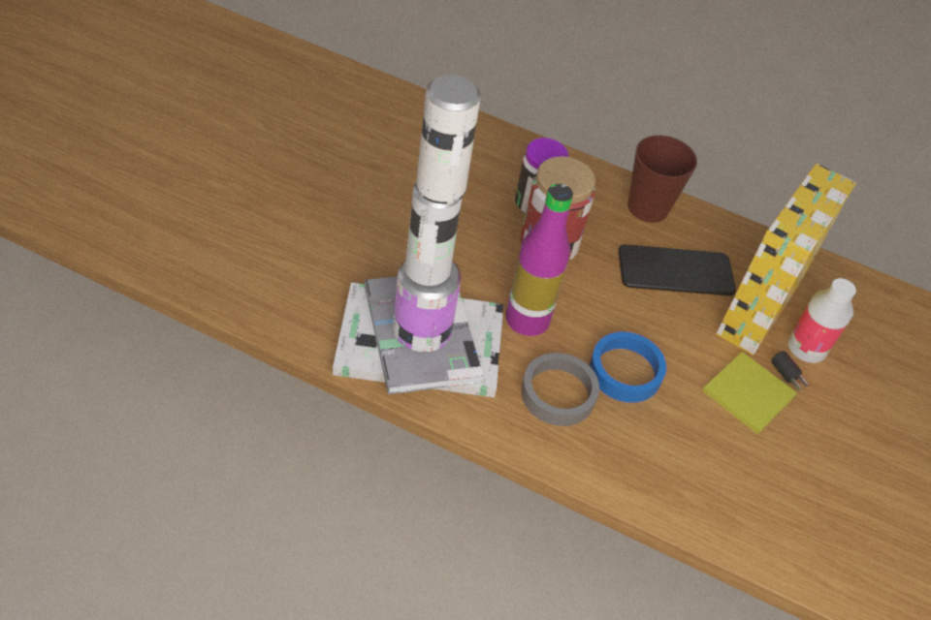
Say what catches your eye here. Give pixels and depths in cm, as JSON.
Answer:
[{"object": "can", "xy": [431, 240], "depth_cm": 110.6}]

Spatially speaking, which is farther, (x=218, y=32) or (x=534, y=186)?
(x=218, y=32)

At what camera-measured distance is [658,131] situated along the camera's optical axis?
8.819 feet

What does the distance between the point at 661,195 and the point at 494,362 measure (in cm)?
37.1

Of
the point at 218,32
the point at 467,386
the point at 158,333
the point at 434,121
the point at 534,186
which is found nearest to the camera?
the point at 434,121

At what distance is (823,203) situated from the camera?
4.091 ft

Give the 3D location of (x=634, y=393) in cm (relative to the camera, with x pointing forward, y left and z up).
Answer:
(125.7, -21.0, -10.4)

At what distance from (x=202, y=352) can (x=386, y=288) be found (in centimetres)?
88.6

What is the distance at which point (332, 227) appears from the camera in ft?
4.61

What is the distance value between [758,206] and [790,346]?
49.73 inches

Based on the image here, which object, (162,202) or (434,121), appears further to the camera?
(162,202)

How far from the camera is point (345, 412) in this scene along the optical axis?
201.4 cm

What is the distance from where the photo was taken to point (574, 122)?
2.67 metres

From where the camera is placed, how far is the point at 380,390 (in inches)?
48.81

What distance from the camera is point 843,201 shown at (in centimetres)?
125.5

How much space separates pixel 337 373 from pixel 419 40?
70.21 inches

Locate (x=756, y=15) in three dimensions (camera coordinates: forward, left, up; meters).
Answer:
(3.099, -0.892, 0.904)

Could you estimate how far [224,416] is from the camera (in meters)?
1.98
